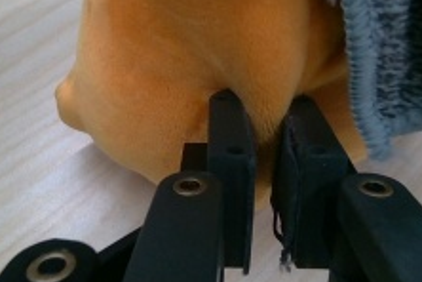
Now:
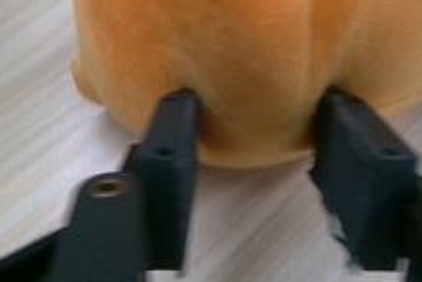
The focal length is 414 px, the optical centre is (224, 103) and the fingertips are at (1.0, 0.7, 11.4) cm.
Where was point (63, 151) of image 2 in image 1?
[34, 167]
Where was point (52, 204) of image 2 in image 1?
[21, 219]
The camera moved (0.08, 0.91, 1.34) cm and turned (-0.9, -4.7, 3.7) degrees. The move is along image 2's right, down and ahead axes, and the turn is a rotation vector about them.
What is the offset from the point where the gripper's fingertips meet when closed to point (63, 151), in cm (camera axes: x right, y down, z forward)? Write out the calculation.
Match in image 1: (34, 167)
Lens distortion: small
With the camera's turn undone = (34, 167) rotated by (0.9, 4.7, -3.7) degrees = (78, 169)
Parallax in y = 169 - 151 = 18 px
Pixels from centre = 169 - 103 = 66 px
Depth = (focal length * move down - pixels from centre * move ahead) / parallax = (414 * 0.91 - 66 * 1.34) / 18 = (376.74 - 88.44) / 18 = 288.3 / 18 = 16.0 cm
Right of the camera = (x - centre x) * depth / focal length = (63 - 224) * 16.0 / 414 = -6.2 cm
Down from the camera = (y - centre y) * depth / focal length = (151 - 103) * 16.0 / 414 = 1.9 cm
Offset = (right, down, depth) - fingertips = (-6.2, 1.9, 16.0) - (1.0, 0.7, 11.4) = (-7.2, 1.2, 4.6) cm
Would the fingertips close on that exact spot? no
